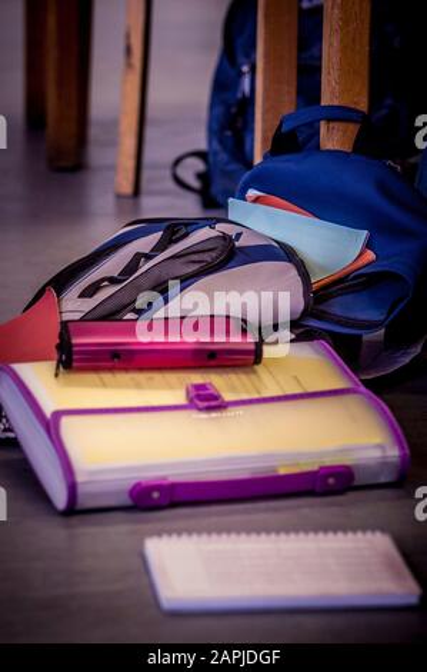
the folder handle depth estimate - 1.89 m.
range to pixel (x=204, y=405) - 1.94 m.
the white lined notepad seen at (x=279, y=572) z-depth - 1.75 m.
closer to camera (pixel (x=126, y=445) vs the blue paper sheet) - Pixel (x=126, y=445).
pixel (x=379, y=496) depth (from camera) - 1.93 m.
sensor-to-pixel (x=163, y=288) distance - 2.16 m.
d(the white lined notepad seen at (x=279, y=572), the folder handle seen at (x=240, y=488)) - 0.16 m.
